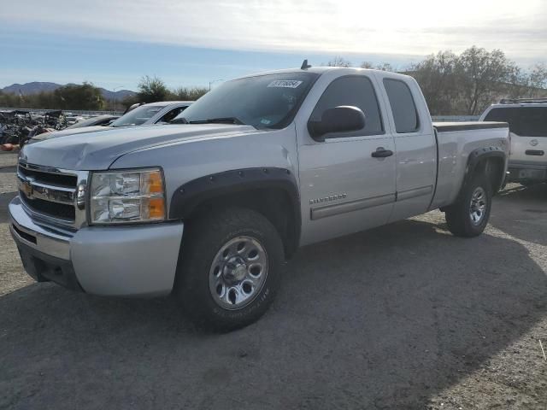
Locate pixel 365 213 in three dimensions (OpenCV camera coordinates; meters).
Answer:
(0.86, 0.08, 4.53)

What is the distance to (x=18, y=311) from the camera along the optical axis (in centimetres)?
384

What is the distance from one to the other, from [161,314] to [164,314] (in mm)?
27

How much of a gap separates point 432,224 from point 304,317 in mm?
3922

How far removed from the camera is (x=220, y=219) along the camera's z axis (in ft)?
10.9

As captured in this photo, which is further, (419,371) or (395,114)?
(395,114)

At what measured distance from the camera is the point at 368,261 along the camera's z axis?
17.1 feet

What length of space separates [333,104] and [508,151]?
361 centimetres

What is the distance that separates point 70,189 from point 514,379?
2980 mm

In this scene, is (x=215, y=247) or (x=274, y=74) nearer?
(x=215, y=247)

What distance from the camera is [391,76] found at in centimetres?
507

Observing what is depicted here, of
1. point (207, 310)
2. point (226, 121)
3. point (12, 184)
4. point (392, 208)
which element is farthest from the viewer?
point (12, 184)

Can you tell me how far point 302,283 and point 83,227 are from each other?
2212 mm

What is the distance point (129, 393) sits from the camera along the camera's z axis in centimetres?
277

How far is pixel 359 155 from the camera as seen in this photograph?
4.29 m

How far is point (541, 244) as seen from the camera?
6.02 meters

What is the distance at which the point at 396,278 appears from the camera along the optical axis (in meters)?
4.68

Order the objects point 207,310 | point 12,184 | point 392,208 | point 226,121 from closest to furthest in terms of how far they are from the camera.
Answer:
point 207,310 → point 226,121 → point 392,208 → point 12,184

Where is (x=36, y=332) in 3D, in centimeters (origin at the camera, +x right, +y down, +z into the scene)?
(-172, 93, 350)

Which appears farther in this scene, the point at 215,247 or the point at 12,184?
the point at 12,184

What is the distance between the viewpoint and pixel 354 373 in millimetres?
2988

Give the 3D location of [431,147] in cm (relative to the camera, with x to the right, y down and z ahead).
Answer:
(169, -62, 519)

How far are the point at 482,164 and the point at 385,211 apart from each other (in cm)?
222
